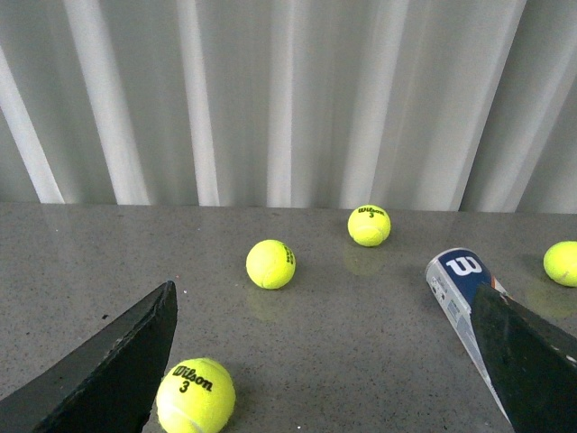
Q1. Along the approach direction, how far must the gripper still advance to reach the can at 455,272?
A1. 25.6 cm

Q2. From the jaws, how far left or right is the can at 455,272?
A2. 18.8 cm right

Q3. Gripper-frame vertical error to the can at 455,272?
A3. 19.2 cm down

